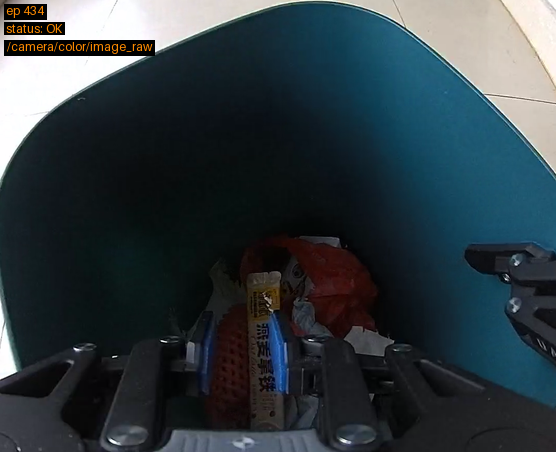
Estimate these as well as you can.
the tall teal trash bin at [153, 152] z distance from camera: 218 mm
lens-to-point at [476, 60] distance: 545 mm
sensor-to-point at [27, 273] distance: 135 mm
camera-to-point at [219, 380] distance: 254 mm
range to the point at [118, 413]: 61 mm
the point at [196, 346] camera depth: 100 mm
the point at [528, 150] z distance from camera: 131 mm
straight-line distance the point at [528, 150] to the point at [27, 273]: 212 mm
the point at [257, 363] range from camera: 258 mm
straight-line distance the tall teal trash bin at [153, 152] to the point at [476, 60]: 575 mm
